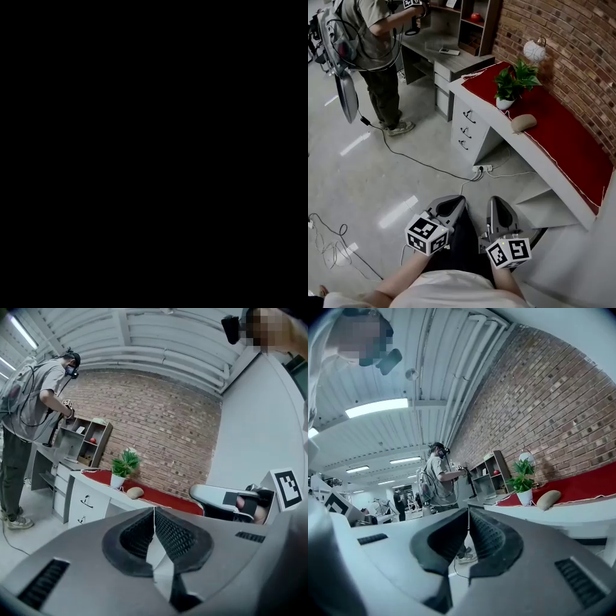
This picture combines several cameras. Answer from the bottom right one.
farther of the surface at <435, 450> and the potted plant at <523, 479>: The surface at <435, 450>
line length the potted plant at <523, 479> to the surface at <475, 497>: 1.27 meters
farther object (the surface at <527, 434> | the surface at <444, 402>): The surface at <444, 402>
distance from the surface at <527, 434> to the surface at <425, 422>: 2.53 meters
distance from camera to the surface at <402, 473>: 4.02 meters
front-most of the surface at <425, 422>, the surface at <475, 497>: The surface at <475, 497>
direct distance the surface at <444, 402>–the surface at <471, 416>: 0.77 meters
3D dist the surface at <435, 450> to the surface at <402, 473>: 3.86 meters
